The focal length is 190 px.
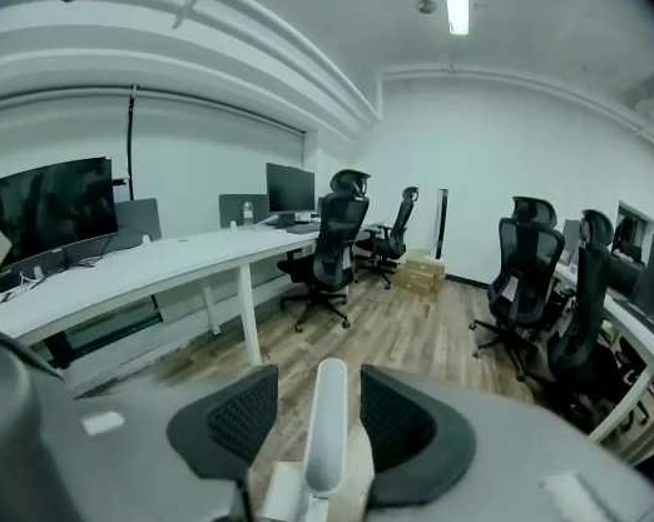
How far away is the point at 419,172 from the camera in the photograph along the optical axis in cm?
236.5

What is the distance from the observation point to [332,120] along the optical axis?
2081 mm

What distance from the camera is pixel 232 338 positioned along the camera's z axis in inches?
49.06

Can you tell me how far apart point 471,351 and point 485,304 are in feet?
3.393

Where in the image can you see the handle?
[327, 435]

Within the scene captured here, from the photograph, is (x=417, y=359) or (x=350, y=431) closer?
(x=350, y=431)

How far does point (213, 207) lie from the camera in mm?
1352

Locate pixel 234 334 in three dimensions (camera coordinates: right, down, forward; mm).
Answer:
(-707, 564, 1292)

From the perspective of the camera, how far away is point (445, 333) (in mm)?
1409

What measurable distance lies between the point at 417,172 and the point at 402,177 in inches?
8.61

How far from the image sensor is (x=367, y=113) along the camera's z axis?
1.872 m

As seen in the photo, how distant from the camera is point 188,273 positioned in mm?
572

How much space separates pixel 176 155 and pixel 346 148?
2249mm

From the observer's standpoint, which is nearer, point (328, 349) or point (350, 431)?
point (350, 431)

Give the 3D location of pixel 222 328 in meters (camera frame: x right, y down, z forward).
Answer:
(-0.841, 0.539, 1.337)

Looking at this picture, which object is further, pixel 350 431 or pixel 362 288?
pixel 362 288

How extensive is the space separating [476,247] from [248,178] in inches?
112.32

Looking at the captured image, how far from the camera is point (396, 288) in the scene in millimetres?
2229
